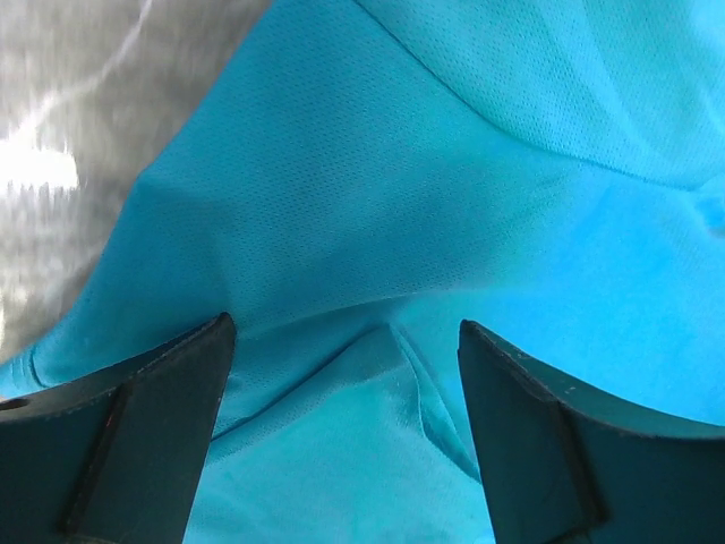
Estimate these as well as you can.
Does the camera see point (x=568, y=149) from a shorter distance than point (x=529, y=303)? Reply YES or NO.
YES
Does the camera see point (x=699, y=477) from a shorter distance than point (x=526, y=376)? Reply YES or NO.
YES
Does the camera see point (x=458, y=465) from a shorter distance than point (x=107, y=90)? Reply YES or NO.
NO
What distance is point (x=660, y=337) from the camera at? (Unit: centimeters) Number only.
22.0
